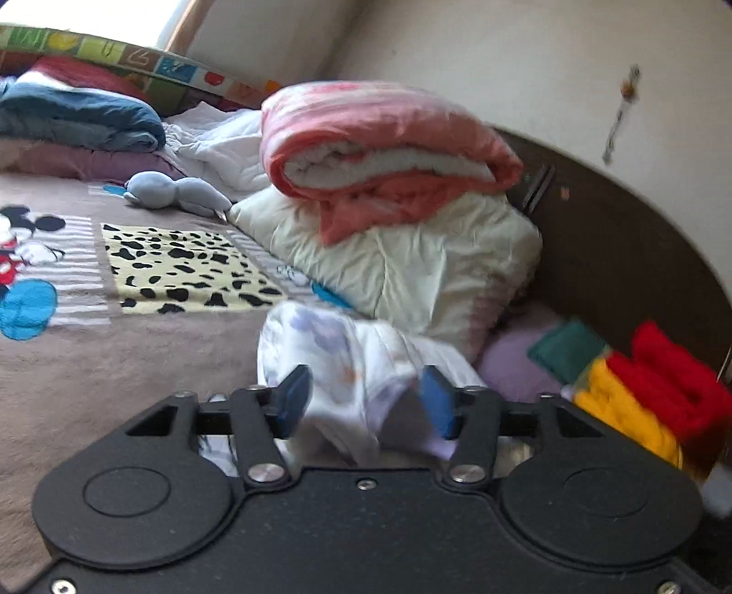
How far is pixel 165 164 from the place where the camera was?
73.3cm

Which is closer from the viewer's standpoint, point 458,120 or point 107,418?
point 107,418

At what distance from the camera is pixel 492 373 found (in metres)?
0.53

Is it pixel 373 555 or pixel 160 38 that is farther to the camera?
pixel 160 38

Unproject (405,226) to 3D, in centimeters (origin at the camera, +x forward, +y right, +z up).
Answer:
(61.0, 6.8, 12.2)

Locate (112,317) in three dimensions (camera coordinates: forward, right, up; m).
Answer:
(0.285, -0.270, -0.026)

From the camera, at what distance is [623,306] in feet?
2.31

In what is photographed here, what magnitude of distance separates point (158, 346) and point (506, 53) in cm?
131.2

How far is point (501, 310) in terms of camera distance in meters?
0.62

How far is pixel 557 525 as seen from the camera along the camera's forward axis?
0.04m

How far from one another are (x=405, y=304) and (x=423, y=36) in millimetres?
1238

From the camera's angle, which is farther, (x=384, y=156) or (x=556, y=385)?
(x=384, y=156)

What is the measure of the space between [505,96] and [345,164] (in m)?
0.75

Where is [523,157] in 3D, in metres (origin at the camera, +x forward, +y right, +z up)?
(0.869, 0.458, 0.398)

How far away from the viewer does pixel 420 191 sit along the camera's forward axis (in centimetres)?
64.3

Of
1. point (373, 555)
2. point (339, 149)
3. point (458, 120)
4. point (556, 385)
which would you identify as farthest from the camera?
point (458, 120)

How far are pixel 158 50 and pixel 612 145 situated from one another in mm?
1571

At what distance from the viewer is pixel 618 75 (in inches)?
27.36

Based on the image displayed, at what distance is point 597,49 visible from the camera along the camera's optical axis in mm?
717

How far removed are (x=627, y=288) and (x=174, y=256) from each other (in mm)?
1010

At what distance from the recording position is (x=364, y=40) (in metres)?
1.28

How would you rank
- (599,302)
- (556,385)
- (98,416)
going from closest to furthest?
(98,416) < (556,385) < (599,302)

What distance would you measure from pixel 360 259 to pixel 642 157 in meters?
0.91
